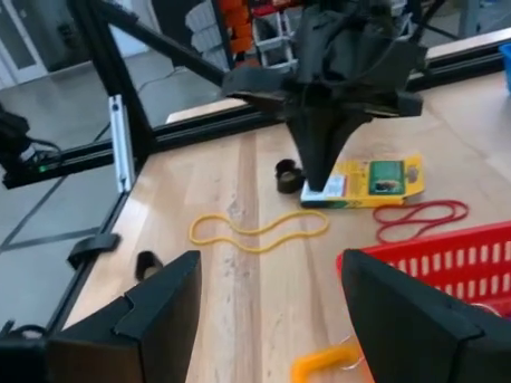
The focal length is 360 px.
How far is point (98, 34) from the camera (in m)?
0.503
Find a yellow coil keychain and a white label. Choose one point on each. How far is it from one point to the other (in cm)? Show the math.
Yellow coil keychain: at (203, 241), depth ≈ 37.5 cm
White label: at (335, 190), depth ≈ 37.6 cm
Offset across the image ≈ 14.7 cm
Depth offset = 37.6 - 37.5 = 0.1 cm
Distance = √(offset across the image² + depth offset²) = √(14.7² + 0.1²) = 14.7 cm
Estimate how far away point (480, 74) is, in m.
0.521
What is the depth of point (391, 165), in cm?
38.2
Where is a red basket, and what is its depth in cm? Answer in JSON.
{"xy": [510, 266], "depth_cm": 22.6}
